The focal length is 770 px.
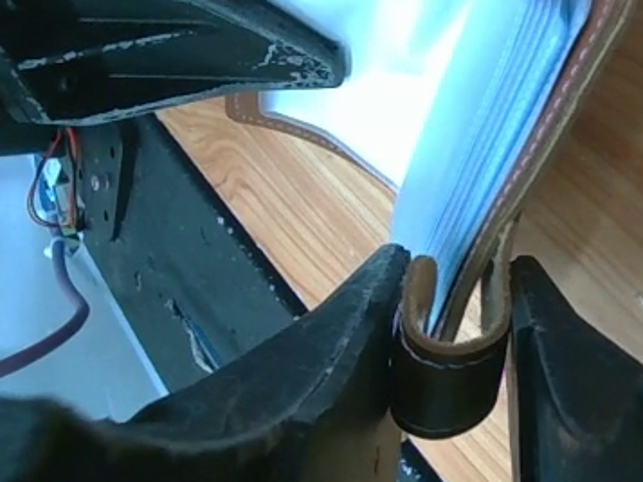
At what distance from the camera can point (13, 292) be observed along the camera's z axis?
68.5 centimetres

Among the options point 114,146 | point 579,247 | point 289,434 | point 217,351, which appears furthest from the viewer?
point 114,146

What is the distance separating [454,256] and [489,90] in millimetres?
31

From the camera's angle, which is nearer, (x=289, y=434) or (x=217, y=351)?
(x=289, y=434)

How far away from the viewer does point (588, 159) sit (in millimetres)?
173

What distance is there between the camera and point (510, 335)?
0.11 m

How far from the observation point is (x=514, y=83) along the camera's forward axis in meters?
0.13

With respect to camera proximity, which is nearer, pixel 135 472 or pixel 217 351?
pixel 135 472

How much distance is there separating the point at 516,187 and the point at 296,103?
0.372 feet

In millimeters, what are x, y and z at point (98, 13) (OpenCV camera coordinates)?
(-55, -58, 206)

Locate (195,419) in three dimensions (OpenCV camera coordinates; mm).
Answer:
(-11, 16, 75)

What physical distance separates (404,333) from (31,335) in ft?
1.95

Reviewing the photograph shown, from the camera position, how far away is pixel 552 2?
0.12m

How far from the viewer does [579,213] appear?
179 mm

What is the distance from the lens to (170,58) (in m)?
0.22

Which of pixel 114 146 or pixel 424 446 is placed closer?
pixel 424 446

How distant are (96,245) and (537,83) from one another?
0.39 metres

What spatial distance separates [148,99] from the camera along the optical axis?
0.731ft

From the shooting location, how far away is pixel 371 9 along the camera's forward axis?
7.60 inches

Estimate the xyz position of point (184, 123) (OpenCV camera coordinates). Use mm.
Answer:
(-59, -54, 363)

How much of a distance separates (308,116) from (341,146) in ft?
0.04

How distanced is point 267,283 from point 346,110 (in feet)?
0.38

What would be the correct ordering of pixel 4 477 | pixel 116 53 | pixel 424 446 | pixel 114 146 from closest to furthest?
pixel 4 477 < pixel 116 53 < pixel 424 446 < pixel 114 146
